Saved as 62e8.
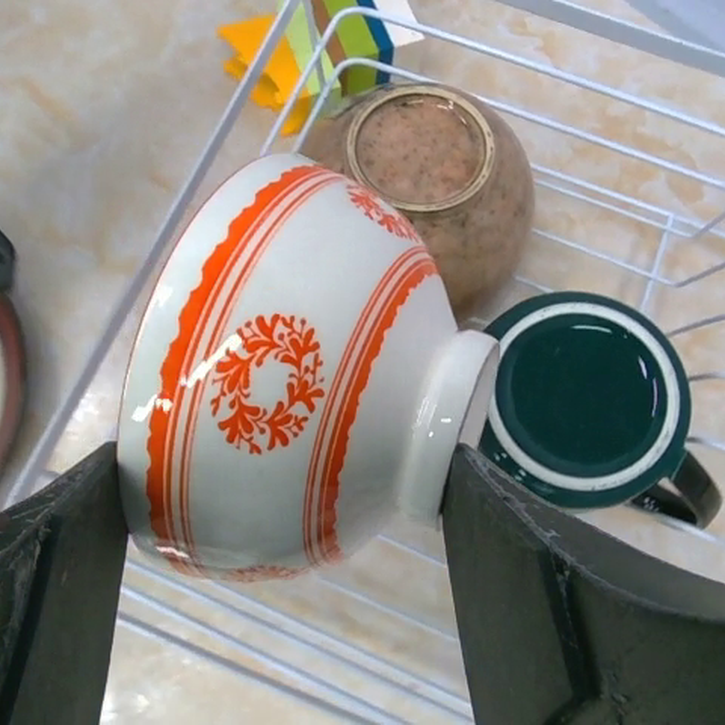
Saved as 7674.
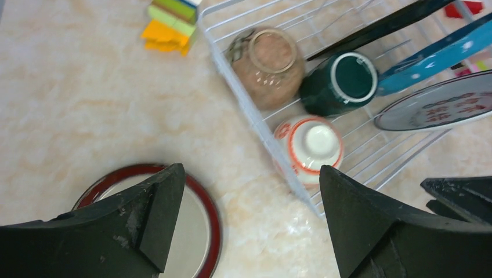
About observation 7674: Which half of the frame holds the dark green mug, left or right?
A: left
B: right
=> B
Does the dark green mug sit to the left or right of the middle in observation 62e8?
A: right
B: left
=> A
